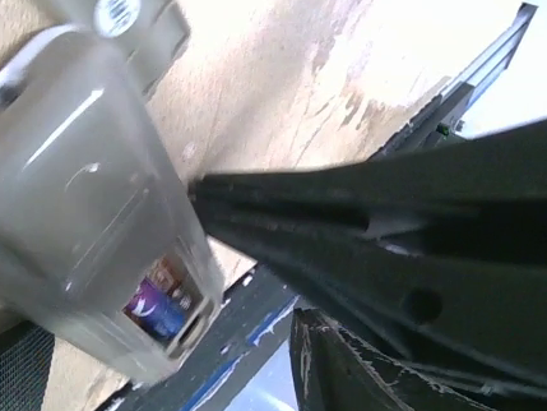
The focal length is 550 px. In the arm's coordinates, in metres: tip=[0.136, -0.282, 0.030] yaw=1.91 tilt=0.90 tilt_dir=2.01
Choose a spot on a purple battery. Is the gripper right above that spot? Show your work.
Purple battery: pixel (154, 312)
Going straight down, the gripper lands at: (166, 311)
Error right in the image ~ -0.004 m
Error up in the image ~ 0.004 m
Image right, in the arm's axes = (cos(yaw), sin(yaw)) = (cos(1.91), sin(1.91)) = (-0.333, 0.943)
Image up, in the arm's axes = (-sin(yaw), cos(yaw)) = (-0.943, -0.333)
Move = error right * image right + error up * image up = -0.004 * (-0.333, 0.943) + 0.004 * (-0.943, -0.333) = (-0.002, -0.005) m
Target = tip + move = (0.136, -0.282) + (-0.002, -0.005) = (0.134, -0.287) m
Distance to move = sqrt((-0.002)**2 + (-0.005)**2) = 0.005 m
Lined up (within 0.02 m)? 0.005 < 0.02, so yes
